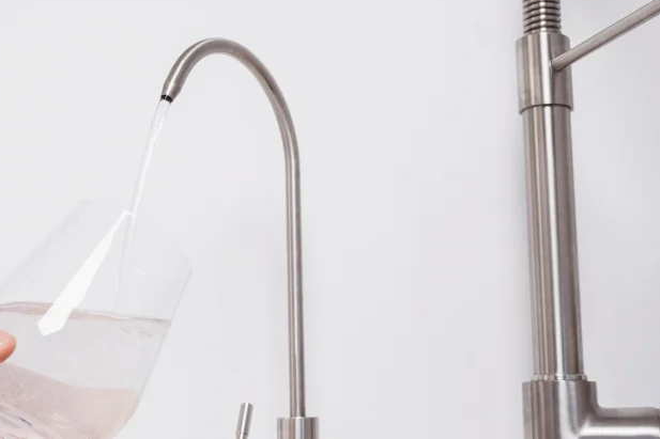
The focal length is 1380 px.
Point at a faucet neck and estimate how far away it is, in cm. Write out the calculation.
Location: (292, 202)
Edges: (229, 42), (315, 433)
Size in pixels = √((315 - 229)² + (433 - 42)²) = 400 px
True size ≈ 23.4 cm
Depth = focal length × true size / size in pixels = 1380 × 23.4 / 400 = 80.7 cm
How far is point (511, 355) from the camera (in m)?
0.88
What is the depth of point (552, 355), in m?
0.79
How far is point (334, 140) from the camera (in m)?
0.91
